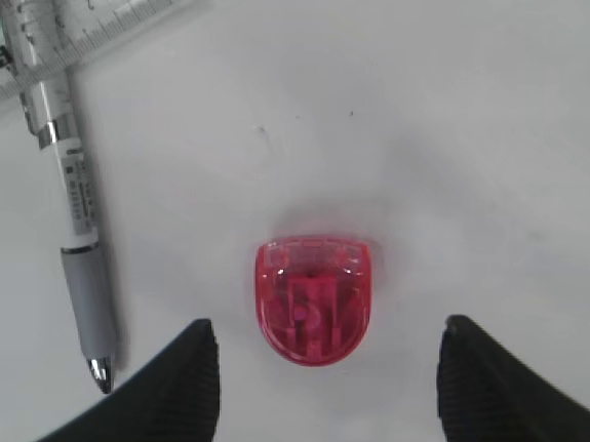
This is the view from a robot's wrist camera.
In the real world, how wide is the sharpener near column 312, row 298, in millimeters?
36 mm.

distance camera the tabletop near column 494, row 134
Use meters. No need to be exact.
0.16 m.

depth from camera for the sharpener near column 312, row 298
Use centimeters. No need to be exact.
16 cm.

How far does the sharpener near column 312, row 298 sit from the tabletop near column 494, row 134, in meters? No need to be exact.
0.08 m.

